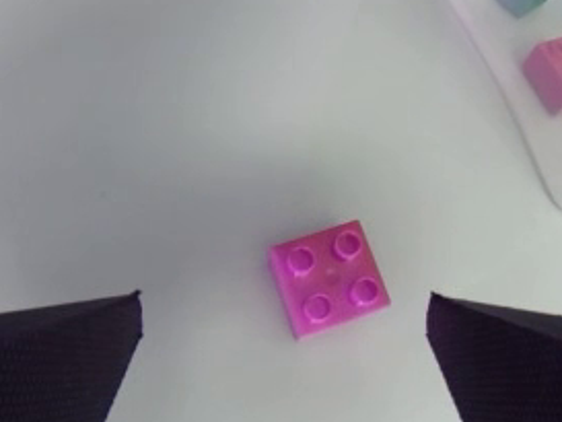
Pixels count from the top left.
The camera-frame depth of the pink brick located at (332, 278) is 14.9 centimeters.
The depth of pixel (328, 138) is 18.7 centimeters.
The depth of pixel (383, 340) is 16.3 centimeters.
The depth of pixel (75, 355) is 7.4 centimeters.
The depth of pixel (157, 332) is 15.9 centimeters.
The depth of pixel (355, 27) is 20.7 centimeters.
